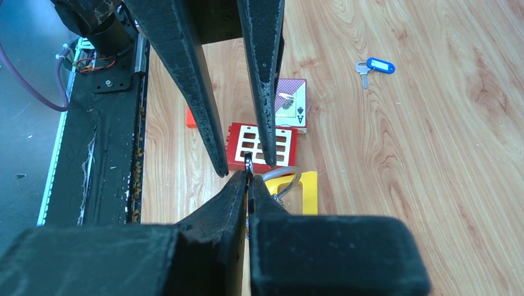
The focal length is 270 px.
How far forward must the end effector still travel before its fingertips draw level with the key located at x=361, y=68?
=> 31.0 centimeters in the pointing direction.
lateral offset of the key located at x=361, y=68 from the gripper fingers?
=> It comes to 17.8 centimeters right.
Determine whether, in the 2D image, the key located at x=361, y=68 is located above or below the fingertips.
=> The key located at x=361, y=68 appears above the fingertips in the 2D image.
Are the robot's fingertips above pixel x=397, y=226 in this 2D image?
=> Yes.
